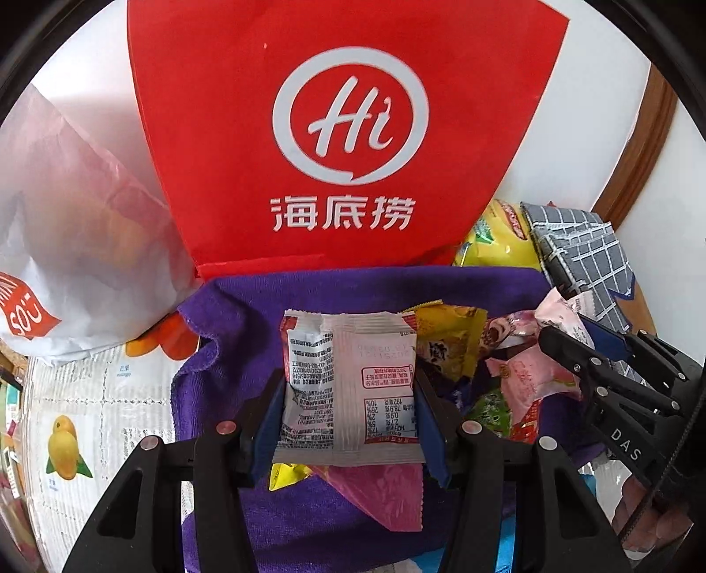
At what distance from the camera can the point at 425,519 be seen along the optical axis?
0.13 meters

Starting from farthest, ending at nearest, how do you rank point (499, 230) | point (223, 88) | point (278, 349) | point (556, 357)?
point (499, 230) > point (278, 349) > point (556, 357) > point (223, 88)

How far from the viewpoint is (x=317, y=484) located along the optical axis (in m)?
0.15

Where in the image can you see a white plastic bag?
(66, 247)

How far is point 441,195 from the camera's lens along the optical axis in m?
0.17

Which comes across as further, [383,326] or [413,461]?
[383,326]

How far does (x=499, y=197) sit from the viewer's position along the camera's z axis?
1.061ft

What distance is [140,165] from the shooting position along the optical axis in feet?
0.49

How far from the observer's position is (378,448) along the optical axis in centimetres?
9.7

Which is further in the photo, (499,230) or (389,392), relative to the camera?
(499,230)

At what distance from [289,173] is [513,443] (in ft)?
0.54

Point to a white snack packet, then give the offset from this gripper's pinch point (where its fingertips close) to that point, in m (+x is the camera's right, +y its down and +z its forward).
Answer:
(349, 388), offset (0.001, -0.003, -0.028)

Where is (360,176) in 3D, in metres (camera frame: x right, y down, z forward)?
(0.008, -0.077, 0.149)

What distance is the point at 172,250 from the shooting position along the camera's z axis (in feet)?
0.61

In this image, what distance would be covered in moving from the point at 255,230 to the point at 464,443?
0.549 feet

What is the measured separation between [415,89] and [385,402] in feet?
0.49

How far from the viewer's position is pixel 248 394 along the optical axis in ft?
0.58

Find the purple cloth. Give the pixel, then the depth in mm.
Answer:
(247, 318), 197 mm

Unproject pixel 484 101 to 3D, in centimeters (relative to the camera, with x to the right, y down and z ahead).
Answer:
(7.7, -11.6, 10.6)

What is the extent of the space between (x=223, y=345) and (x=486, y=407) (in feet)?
0.55

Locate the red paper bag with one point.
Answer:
[336, 132]
